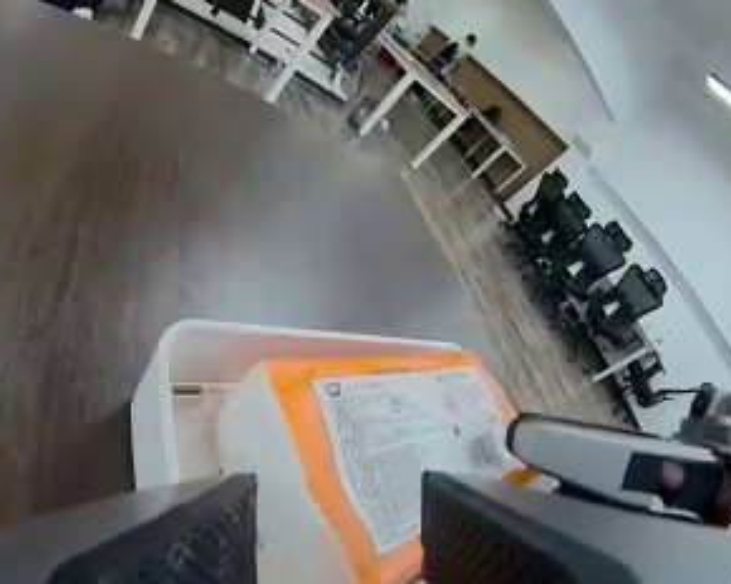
depth of the spot at pixel 553,320
Round it. Tell me briefly.
=> 4.0 m from the camera.
Tell me the distance from the camera to the spot at pixel 351,6. Round it. Answer in a sentence.
=> I'd estimate 3.2 m.
Depth of the spot at pixel 427,177 from the viewer? Round it. Tell me briefly.
=> 3.8 m or so.
Work out how far the spot at pixel 545,343 is from the camera's viewpoint. Round it. Tell me briefly.
=> 3.4 m.
Please report the distance between the lens and the spot at pixel 603,132. Round it. Answer in a sentence.
=> I'd say 4.6 m.
distance from the spot at pixel 603,132 to the spot at pixel 351,6? Round it. Answer in a sentence.
=> The distance is about 3.7 m.
